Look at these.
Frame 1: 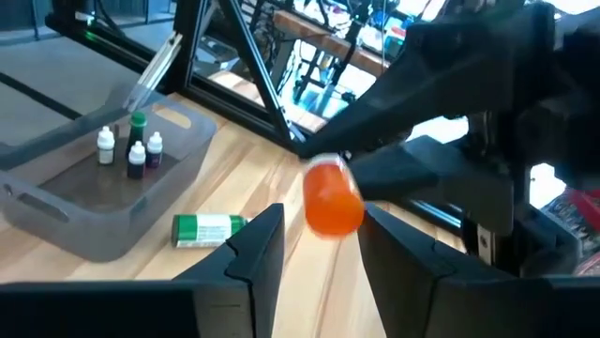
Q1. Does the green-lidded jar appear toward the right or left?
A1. left

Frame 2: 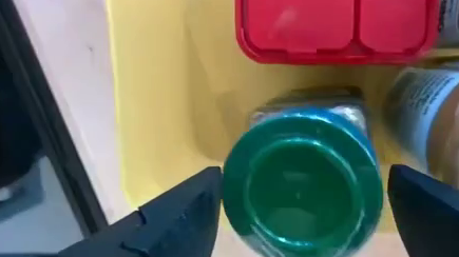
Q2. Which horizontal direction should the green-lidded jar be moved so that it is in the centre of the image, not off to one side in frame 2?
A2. left

